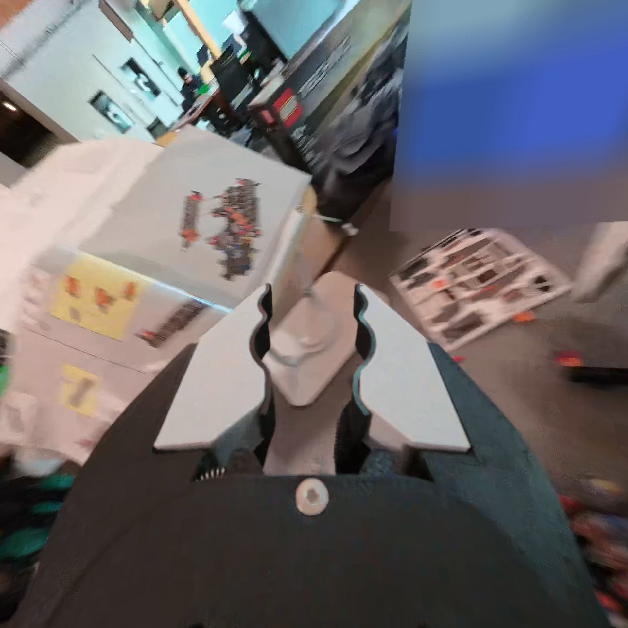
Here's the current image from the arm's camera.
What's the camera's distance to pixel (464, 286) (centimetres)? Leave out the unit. 35.5
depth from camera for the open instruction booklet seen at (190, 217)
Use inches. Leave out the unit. 12.8
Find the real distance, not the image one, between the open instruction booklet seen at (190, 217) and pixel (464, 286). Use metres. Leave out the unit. 0.366
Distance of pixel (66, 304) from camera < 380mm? yes
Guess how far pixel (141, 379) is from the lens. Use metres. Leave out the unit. 0.259
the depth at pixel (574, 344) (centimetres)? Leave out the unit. 26.9
